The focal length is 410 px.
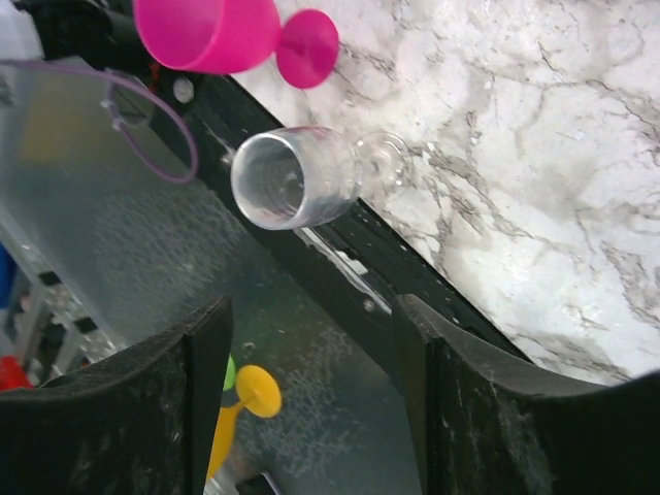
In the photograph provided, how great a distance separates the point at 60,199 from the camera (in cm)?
67.8

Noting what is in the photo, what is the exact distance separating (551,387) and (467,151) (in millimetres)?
327

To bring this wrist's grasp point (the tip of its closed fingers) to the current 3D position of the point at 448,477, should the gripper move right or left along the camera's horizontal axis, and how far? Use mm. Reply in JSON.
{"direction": "right", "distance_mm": 32}

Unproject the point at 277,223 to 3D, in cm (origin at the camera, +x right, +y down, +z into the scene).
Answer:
(-3.4, -1.6, 25.6)

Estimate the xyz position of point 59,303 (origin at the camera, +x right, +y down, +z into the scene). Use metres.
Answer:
(-0.499, 0.099, 0.735)

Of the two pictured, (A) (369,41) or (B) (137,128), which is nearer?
(A) (369,41)

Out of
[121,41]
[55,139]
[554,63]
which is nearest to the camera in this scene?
[554,63]

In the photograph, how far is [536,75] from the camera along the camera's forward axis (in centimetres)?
32.0

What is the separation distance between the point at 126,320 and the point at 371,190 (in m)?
0.485

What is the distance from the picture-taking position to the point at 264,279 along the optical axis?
498mm

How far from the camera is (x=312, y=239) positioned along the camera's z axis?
451mm

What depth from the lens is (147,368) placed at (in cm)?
8.1

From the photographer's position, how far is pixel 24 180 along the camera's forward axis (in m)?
0.721

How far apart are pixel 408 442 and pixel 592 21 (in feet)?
1.397

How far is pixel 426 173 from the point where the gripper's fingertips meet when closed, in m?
0.263

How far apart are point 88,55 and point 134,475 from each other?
476 mm

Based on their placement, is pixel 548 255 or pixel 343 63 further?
pixel 343 63

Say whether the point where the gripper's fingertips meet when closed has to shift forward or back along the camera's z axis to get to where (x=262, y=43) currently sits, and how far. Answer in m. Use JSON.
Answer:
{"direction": "forward", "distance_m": 0.156}

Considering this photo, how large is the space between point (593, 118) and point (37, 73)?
2.499ft

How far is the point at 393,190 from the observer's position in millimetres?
397

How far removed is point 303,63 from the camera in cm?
41.1

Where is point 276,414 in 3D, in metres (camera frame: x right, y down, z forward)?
(-0.073, 0.218, 0.537)

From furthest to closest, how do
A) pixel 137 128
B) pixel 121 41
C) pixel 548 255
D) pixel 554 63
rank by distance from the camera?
pixel 137 128 > pixel 121 41 > pixel 548 255 > pixel 554 63

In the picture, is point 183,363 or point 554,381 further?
point 183,363

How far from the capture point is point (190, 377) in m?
0.100

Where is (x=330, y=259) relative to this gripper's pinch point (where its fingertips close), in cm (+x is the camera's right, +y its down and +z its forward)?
(0.5, -0.7, 29.7)

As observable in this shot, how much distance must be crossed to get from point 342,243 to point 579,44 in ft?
0.868
